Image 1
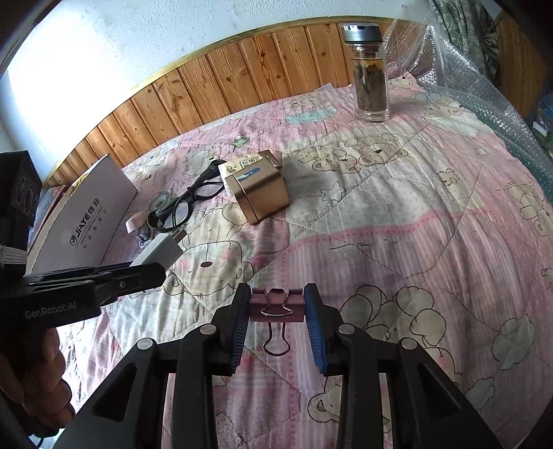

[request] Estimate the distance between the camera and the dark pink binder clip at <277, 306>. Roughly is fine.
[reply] Roughly 5 inches.
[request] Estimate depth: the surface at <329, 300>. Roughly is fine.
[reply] Roughly 6 inches.
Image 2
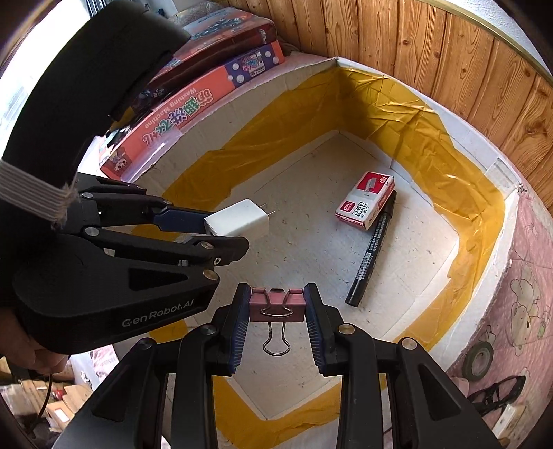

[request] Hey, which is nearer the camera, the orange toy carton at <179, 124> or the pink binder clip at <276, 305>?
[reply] The pink binder clip.
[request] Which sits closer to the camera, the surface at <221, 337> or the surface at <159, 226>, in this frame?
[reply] The surface at <221, 337>.
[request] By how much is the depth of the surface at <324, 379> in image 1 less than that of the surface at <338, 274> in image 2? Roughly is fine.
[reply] 3 inches.
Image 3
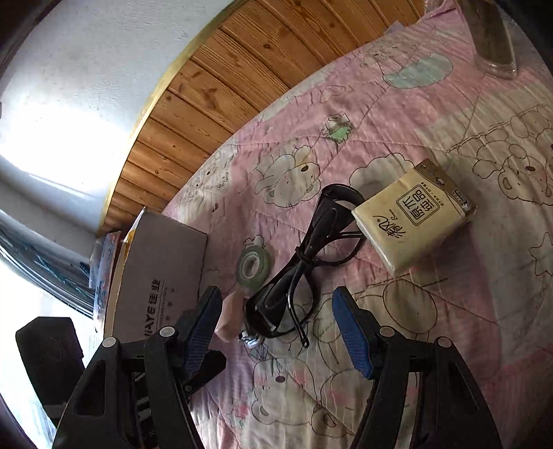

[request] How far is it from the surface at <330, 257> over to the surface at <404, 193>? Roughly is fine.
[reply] Roughly 3 inches.
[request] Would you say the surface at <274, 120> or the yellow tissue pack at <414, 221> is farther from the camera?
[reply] The surface at <274, 120>.
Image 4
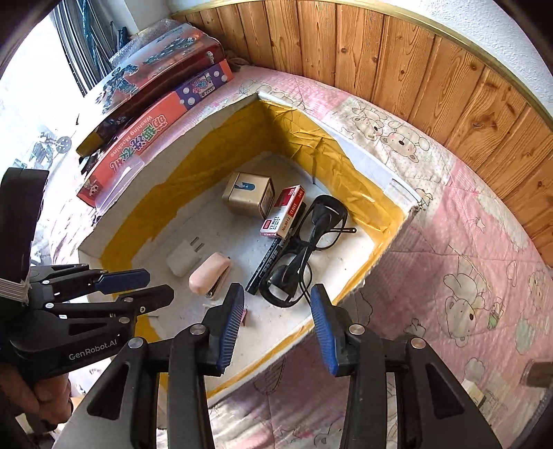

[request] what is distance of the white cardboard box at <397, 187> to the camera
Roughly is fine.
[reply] Roughly 6 inches.
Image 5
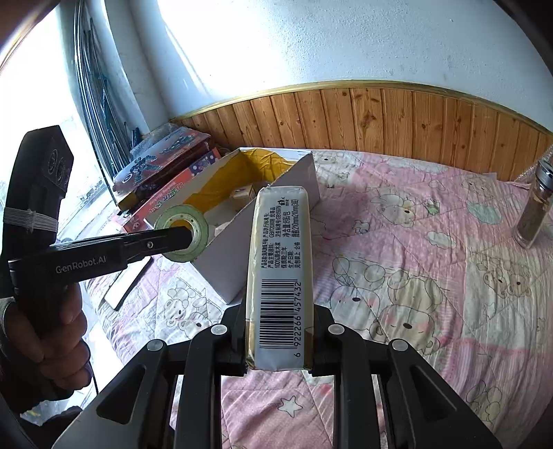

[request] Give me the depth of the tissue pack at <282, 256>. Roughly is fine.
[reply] Roughly 3 inches.
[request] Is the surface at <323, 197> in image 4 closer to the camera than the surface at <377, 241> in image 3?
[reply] No.
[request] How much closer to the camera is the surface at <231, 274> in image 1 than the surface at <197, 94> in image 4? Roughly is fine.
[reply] 8 inches.
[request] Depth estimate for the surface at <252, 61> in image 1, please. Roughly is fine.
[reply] Roughly 17 inches.
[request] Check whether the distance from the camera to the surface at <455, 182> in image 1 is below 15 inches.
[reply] Yes.
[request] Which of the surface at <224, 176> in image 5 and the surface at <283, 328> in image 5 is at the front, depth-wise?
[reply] The surface at <283, 328> in image 5.
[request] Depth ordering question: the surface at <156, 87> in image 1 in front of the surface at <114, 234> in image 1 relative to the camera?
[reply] No.
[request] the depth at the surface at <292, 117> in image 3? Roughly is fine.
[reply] Roughly 13 inches.
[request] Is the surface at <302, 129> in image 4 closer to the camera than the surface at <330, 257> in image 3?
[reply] No.
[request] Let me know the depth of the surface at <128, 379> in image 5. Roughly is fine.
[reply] Roughly 2 inches.
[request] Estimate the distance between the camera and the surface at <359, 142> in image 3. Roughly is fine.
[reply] Roughly 8 inches.
